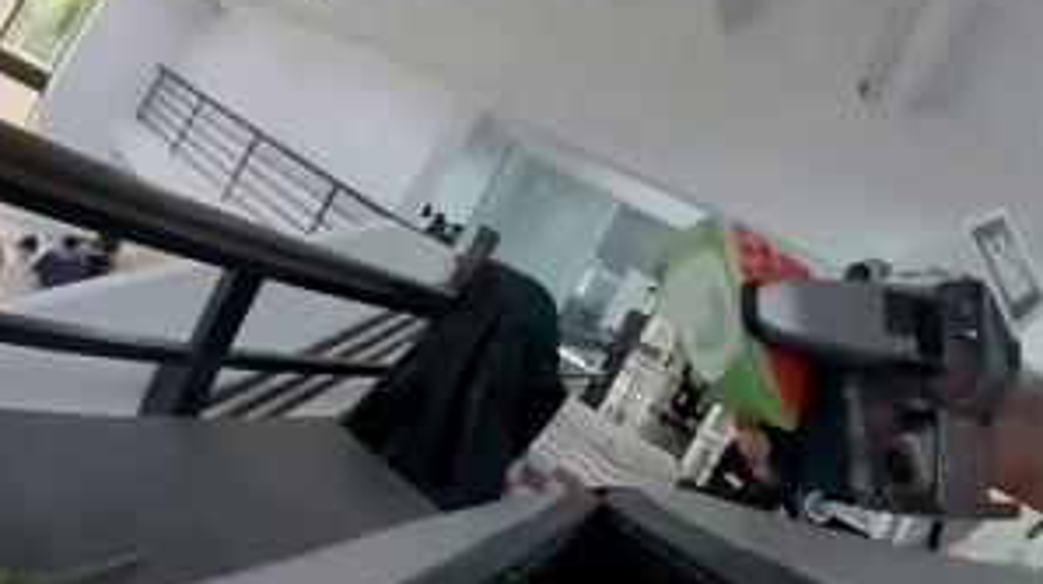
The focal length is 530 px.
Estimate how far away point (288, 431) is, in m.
0.742
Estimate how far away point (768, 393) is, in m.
0.194
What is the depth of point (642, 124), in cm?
390.1
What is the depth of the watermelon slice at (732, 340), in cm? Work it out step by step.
Physical size ≈ 7.3 cm
Opposite edges: (730, 405), (737, 223)
Size in the image = √((737 − 730)² + (405 − 223)²) = 182 px
Distance = focal length × physical size ÷ size in the image = 530 × 7.3 ÷ 182 = 21.3 cm
